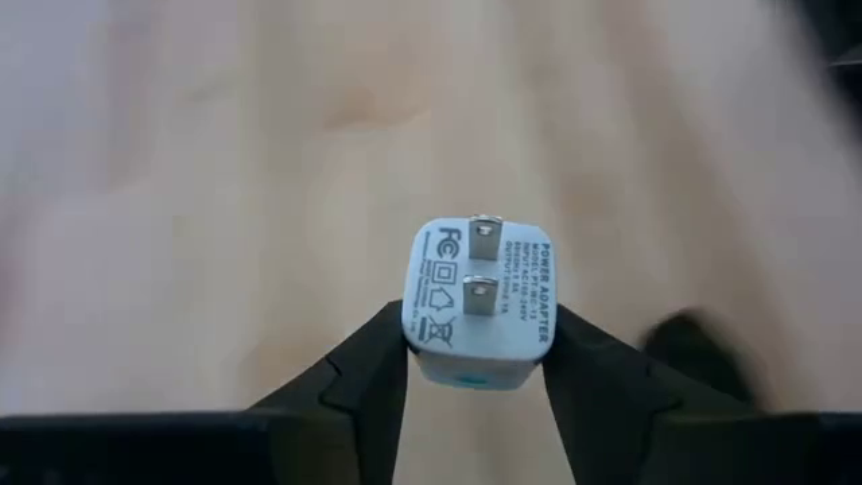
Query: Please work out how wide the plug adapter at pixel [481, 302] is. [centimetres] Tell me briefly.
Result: Maybe 3.1 cm.
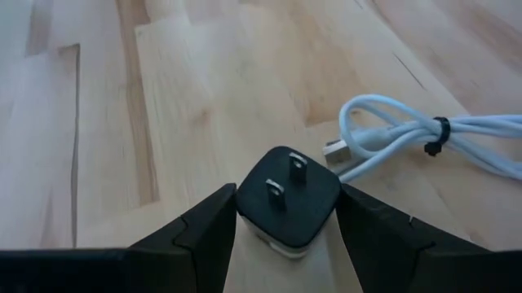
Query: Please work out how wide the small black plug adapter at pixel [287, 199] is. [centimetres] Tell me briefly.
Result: Maybe 3.2 cm.
